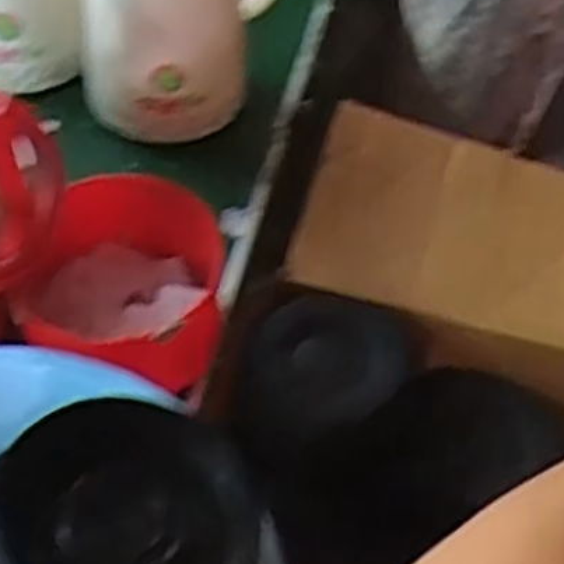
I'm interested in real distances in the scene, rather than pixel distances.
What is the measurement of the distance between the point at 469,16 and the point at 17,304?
774 mm

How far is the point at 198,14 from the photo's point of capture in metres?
0.922

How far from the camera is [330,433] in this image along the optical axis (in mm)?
844

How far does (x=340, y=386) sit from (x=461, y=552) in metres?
0.467

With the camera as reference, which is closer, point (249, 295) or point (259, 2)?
point (249, 295)

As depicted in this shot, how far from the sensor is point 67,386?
661mm

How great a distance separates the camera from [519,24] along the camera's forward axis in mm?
1199

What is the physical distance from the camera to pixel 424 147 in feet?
3.293

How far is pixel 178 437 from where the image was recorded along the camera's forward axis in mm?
589

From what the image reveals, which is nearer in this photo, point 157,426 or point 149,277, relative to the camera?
point 157,426

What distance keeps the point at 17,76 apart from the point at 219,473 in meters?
0.599

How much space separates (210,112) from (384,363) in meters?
0.310

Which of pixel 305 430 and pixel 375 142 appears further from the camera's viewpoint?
pixel 375 142

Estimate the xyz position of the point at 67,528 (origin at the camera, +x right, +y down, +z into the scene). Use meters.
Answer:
(-0.124, 0.142, 0.544)

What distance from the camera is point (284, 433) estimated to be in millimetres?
830

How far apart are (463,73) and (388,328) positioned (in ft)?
1.836

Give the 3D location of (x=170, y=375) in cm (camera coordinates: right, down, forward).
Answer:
(-9.1, 7.6, 77.1)

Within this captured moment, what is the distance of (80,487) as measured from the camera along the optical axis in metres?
0.562

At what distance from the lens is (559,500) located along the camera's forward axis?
1.315 ft

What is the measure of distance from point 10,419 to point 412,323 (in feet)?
1.361

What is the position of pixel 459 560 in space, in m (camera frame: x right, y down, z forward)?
(0.076, 0.120, 0.409)

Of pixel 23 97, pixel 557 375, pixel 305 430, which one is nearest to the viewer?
pixel 305 430

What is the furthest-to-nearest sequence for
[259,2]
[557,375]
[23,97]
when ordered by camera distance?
[259,2], [23,97], [557,375]
